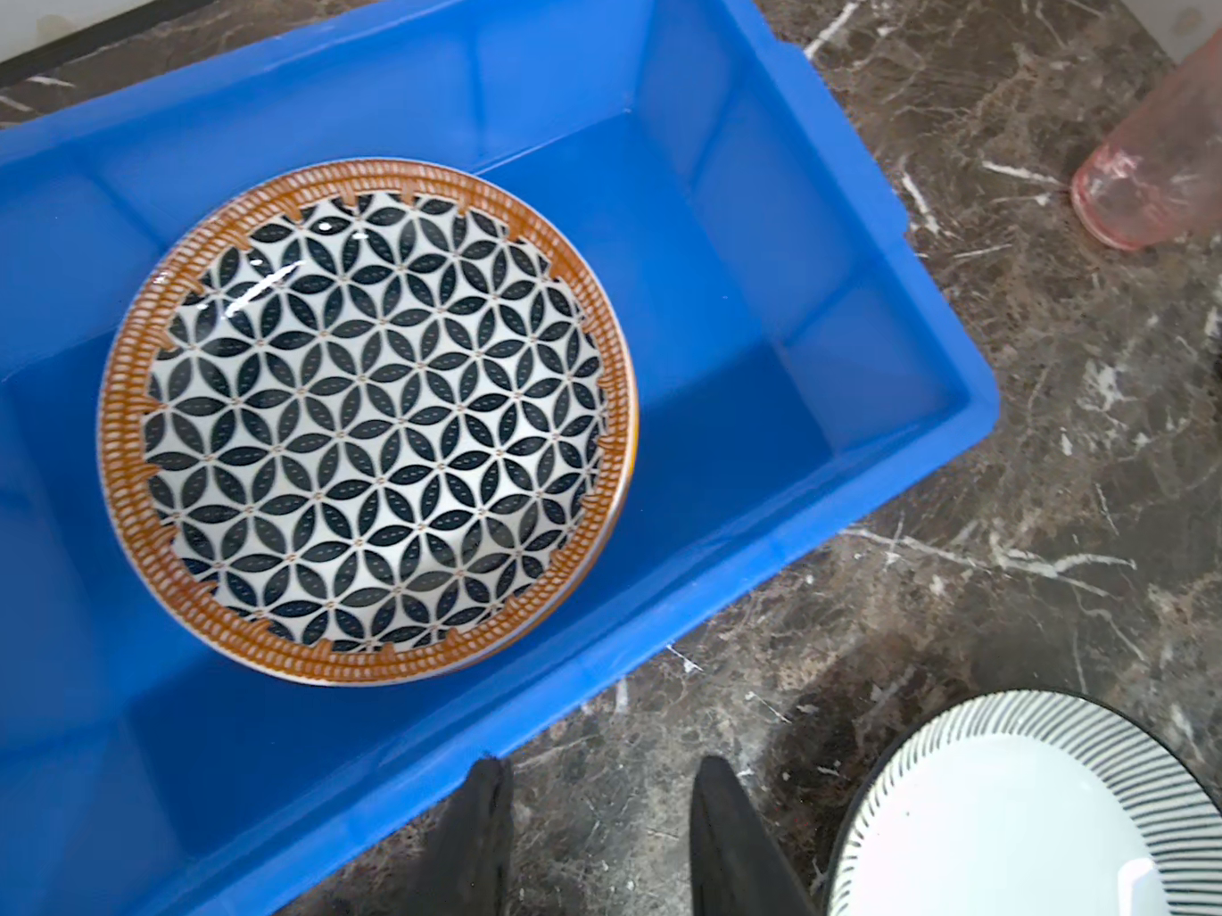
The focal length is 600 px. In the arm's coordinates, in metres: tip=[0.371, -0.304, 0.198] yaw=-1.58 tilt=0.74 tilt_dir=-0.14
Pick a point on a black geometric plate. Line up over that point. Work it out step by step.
Black geometric plate: at (367, 419)
Going straight down, the gripper lands at: (558, 720)
Gap right in the image ≈ -0.080 m
Gap up in the image ≈ 0.108 m
Image right, in the arm's axes = (cos(yaw), sin(yaw)) = (cos(-1.58), sin(-1.58)) = (-0.009, -1.000)
Image up, in the arm's axes = (-sin(yaw), cos(yaw)) = (1.000, -0.009)
Move = gap right × image right + gap up × image up = -0.080 × (-0.009, -1.000) + 0.108 × (1.000, -0.009) = (0.109, 0.079) m
Target = tip + move = (0.371, -0.304) + (0.109, 0.079) = (0.480, -0.225) m
Distance to move = √(0.109² + 0.079²) = 0.135 m
Lined up before moving (within 0.02 m)? 0.135 ≥ 0.02, so no
